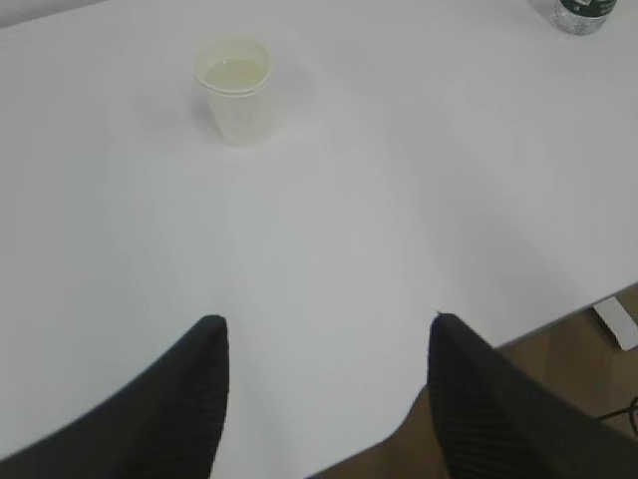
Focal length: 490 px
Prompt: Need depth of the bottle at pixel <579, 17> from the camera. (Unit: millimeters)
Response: 566 mm

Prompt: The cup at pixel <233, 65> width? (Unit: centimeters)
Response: 5.3 cm

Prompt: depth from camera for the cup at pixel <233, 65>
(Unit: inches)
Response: 18.6 in

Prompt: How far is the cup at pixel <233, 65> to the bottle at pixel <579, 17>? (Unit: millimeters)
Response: 400 mm

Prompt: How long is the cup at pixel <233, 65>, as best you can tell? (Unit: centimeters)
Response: 9.8 cm

